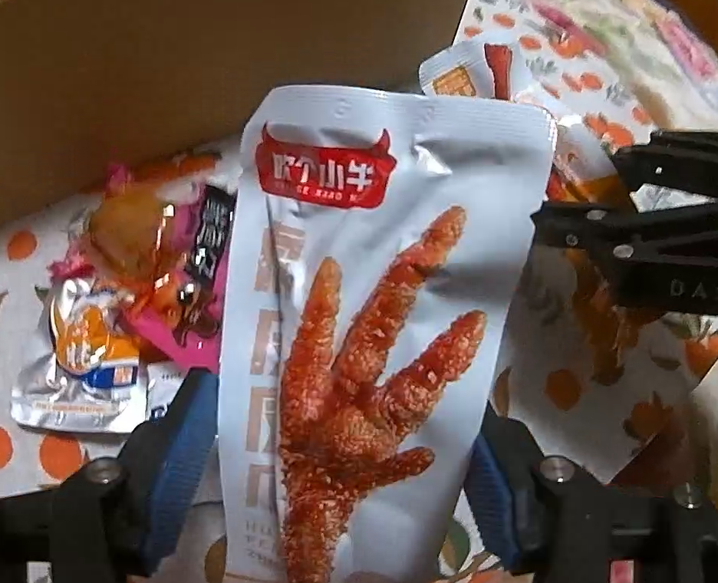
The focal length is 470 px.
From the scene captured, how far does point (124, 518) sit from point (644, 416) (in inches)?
9.31

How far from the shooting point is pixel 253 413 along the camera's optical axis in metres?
0.110

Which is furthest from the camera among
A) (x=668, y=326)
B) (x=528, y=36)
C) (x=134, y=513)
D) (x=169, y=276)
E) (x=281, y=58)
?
(x=528, y=36)

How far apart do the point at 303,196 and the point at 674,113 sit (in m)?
0.421

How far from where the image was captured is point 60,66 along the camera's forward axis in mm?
143

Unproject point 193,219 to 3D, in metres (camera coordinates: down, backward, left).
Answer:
(-0.029, -0.184, 0.068)

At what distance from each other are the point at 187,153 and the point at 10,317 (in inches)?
5.05

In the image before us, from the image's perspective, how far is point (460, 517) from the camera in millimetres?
177

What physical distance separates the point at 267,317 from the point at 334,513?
0.164 feet

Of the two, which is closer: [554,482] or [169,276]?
[554,482]

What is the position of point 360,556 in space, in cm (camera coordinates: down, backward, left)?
(6.7, -10.6, -0.1)

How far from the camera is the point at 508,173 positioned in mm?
85

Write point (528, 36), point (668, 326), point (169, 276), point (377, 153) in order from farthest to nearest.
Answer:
1. point (528, 36)
2. point (668, 326)
3. point (169, 276)
4. point (377, 153)

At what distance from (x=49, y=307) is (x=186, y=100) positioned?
0.117 meters

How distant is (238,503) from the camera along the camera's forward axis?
0.112 meters

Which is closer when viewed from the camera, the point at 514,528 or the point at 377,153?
the point at 514,528

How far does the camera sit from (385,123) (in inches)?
3.63

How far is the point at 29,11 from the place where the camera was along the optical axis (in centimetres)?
11.4

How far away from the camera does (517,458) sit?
0.280 feet

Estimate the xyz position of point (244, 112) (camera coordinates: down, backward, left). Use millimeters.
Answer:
(-94, -231, 60)

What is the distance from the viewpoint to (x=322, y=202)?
10.1 centimetres

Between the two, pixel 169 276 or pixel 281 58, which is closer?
pixel 169 276

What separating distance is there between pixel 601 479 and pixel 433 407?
0.502ft
